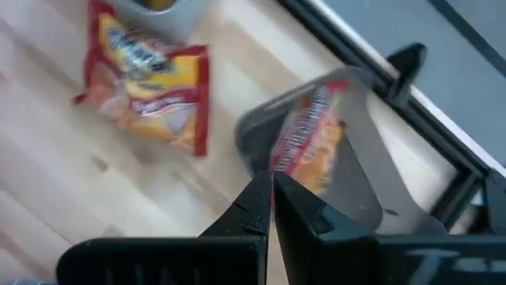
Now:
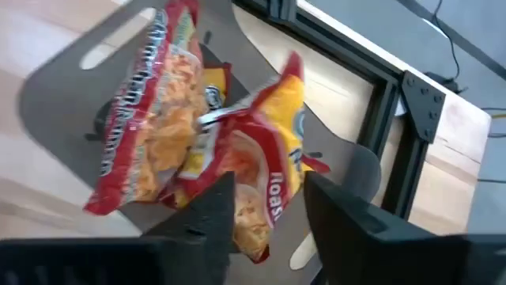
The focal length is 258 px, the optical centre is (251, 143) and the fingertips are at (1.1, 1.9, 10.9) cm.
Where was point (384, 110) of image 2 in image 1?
[462, 195]
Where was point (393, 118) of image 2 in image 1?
[469, 204]
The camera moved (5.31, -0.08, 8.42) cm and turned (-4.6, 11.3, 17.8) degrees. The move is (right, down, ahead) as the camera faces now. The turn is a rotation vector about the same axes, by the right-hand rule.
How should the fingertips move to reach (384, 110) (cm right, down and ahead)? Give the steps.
Same point in image 1: (462, 195)
Lens distortion: small
Corrected for the turn = (462, 195) rotated by (4.6, -11.3, -17.8) degrees = (390, 118)
Disparity in y = 118 - 110 = 8 px, too small to triangulate
Depth by eye ≈ 26.6 cm
Right of the camera ≈ 13.9 cm
Down from the camera ≈ -3.4 cm
Offset = (right, down, depth) - fingertips = (13.9, -3.4, 26.6) - (1.1, 1.9, 10.9) = (12.8, -5.3, 15.7) cm
Between the fingers? no
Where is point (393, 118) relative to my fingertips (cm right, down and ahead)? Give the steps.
Same point in image 1: (469, 204)
Lens distortion: small
Corrected for the turn = (469, 204) rotated by (4.6, -11.3, -17.8) degrees = (397, 124)
Disparity in y = 124 - 118 = 6 px, too small to triangulate
Depth by eye ≈ 26.6 cm
Right of the camera ≈ 14.8 cm
Down from the camera ≈ -2.6 cm
Offset = (right, down, depth) - fingertips = (14.8, -2.6, 26.6) - (1.1, 1.9, 10.9) = (13.7, -4.5, 15.7) cm
Between the fingers? no
